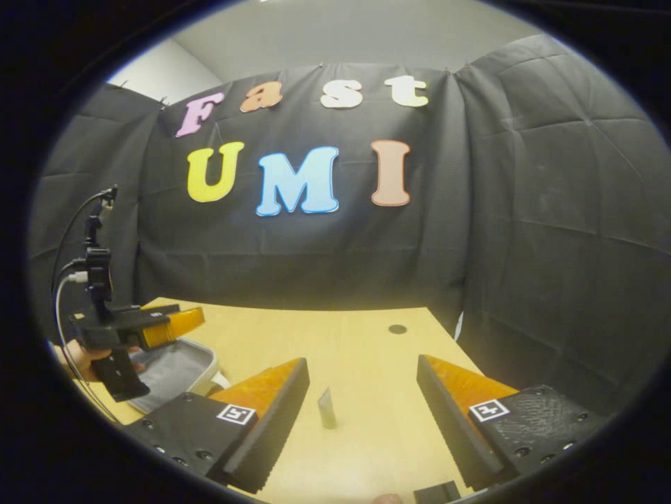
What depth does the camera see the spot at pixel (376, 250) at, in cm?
86.3
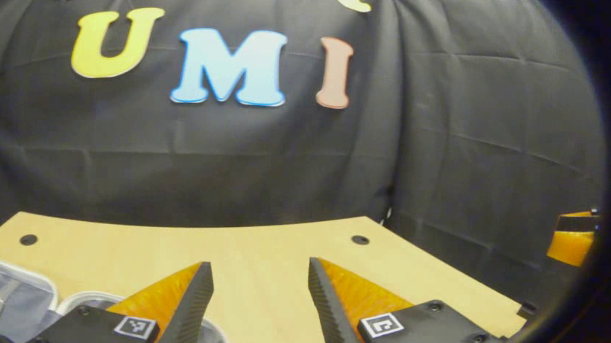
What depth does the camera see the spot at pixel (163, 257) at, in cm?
41.0
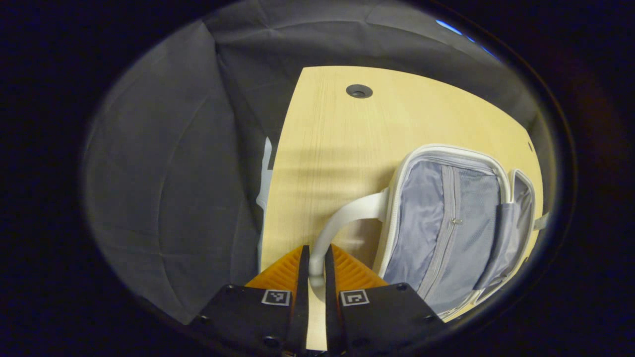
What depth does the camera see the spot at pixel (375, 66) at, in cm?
46.3
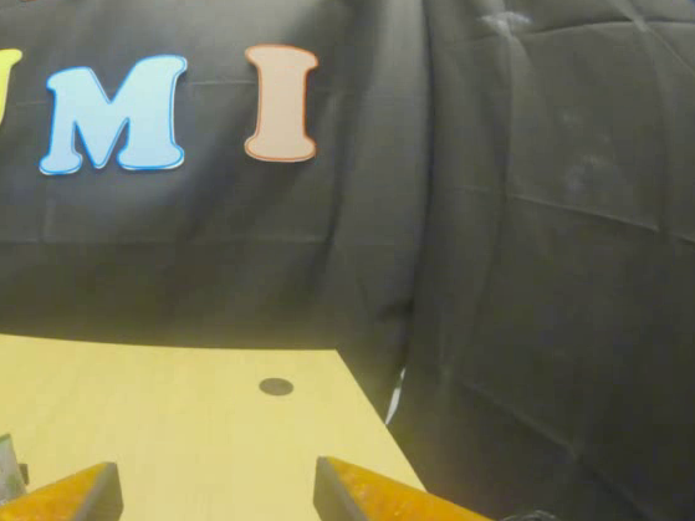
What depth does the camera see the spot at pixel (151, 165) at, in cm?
74.5
